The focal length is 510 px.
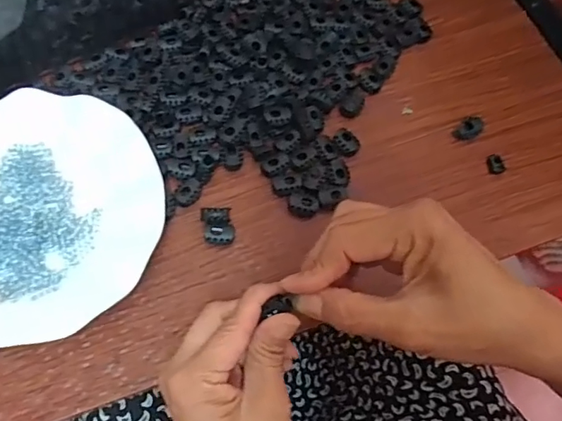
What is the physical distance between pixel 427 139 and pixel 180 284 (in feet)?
0.735

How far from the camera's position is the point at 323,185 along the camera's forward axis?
1.272ft

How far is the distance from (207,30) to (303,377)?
0.366 m

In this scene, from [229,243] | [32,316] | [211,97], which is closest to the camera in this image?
[32,316]

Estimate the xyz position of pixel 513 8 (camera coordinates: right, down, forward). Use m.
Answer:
(0.204, -0.180, 0.493)

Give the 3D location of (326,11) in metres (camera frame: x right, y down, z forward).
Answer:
(0.037, -0.172, 0.458)

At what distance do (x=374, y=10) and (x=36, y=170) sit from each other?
31.4 cm

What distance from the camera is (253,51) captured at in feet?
1.366

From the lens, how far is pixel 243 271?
1.198 ft

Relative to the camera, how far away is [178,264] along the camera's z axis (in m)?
0.360

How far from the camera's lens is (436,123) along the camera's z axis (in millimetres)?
430

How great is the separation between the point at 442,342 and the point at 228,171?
20.2 cm

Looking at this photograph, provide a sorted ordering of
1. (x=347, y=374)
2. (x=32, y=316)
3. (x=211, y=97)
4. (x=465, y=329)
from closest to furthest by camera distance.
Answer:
1. (x=465, y=329)
2. (x=32, y=316)
3. (x=211, y=97)
4. (x=347, y=374)

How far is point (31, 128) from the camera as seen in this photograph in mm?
366

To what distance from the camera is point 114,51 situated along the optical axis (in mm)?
411

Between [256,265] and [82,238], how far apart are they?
12.5 cm

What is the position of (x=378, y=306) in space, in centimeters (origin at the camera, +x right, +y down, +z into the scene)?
(4.8, 4.8, 26.3)

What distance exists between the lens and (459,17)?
47.9 centimetres

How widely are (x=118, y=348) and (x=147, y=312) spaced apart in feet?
0.102

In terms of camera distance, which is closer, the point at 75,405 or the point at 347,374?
the point at 75,405

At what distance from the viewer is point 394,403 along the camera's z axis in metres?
0.480

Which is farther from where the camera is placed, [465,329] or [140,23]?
[140,23]

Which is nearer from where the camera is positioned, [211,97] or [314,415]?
[211,97]
